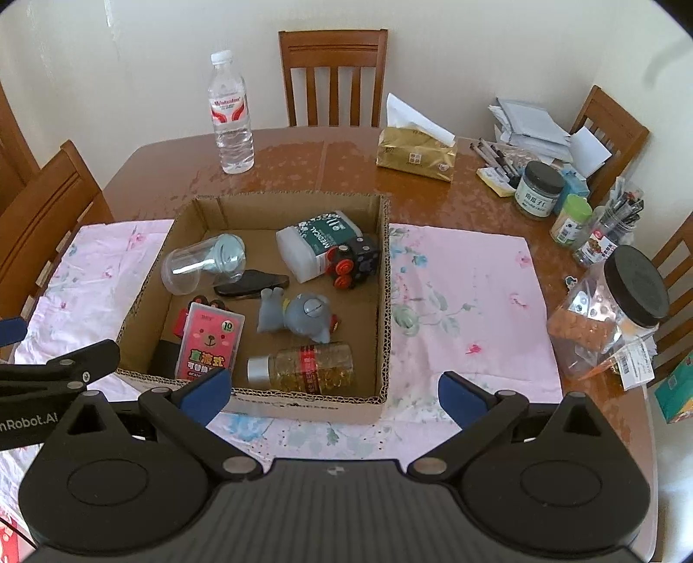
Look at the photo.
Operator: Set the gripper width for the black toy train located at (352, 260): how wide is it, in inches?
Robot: Somewhere near 2.4 in.
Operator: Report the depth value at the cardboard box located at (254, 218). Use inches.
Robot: Estimated at 16.0 in.
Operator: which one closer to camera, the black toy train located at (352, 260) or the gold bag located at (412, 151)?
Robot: The black toy train is closest.
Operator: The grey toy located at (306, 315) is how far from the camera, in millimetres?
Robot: Roughly 284 mm from the viewpoint.
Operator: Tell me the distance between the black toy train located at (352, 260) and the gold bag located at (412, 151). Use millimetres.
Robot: I get 270 mm.
